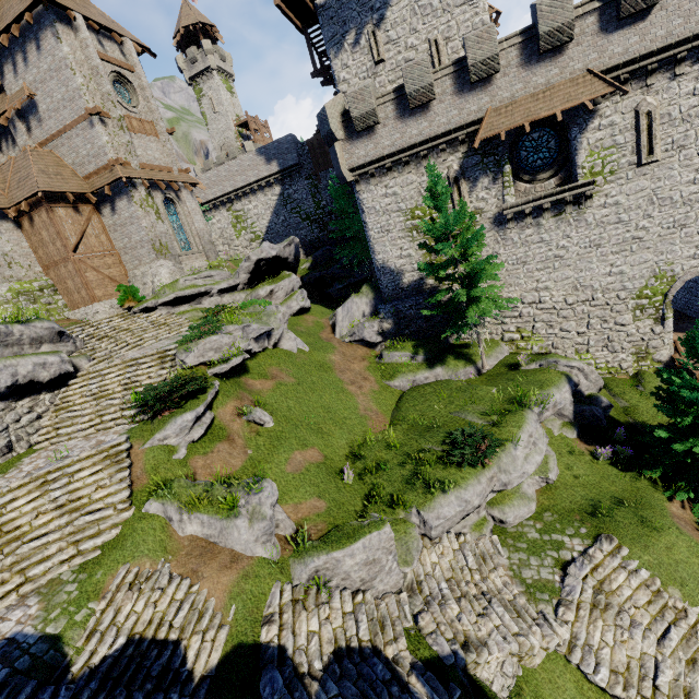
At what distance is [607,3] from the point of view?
14.8 m

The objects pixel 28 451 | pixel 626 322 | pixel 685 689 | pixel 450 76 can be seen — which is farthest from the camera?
pixel 626 322

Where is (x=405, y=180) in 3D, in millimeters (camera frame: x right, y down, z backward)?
(3196, -9588, -19859)

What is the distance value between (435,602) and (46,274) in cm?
2735

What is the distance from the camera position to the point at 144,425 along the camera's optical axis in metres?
12.5

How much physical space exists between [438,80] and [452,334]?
43.6 feet

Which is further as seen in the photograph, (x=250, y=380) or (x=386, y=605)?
(x=250, y=380)

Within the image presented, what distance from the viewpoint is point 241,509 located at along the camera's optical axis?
1022 centimetres

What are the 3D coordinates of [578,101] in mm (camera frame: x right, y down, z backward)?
(10235, -11114, -15633)

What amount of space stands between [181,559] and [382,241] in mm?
18403

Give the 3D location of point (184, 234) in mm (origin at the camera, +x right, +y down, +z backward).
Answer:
(-12132, -8448, -25625)

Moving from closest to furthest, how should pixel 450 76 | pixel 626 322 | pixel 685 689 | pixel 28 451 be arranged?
pixel 685 689 → pixel 28 451 → pixel 450 76 → pixel 626 322

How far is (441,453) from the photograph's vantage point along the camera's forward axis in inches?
553

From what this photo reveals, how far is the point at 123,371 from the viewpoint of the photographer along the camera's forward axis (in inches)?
588

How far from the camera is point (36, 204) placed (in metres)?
20.2

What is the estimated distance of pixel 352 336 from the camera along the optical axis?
23.0 metres

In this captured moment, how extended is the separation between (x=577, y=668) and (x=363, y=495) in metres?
7.40

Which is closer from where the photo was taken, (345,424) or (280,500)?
(280,500)

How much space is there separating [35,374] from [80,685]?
11.1 m

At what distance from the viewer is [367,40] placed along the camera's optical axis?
22500 mm

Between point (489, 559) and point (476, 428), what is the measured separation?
15.6 feet

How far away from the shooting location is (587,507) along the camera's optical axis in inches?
510

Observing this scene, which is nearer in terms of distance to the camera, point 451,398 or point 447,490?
point 447,490
